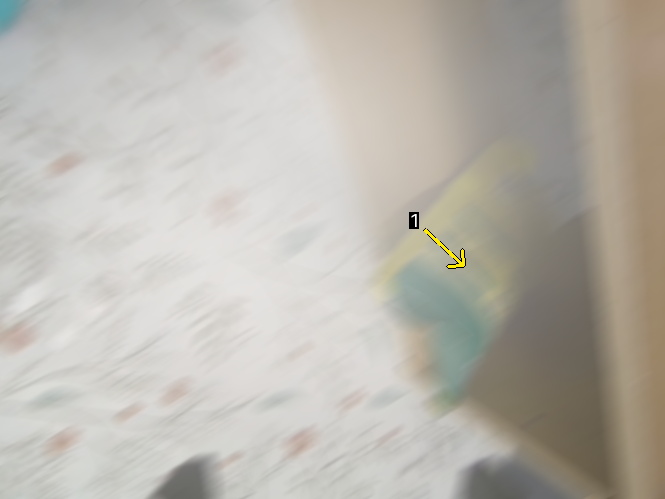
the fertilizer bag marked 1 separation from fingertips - 188 millimetres.
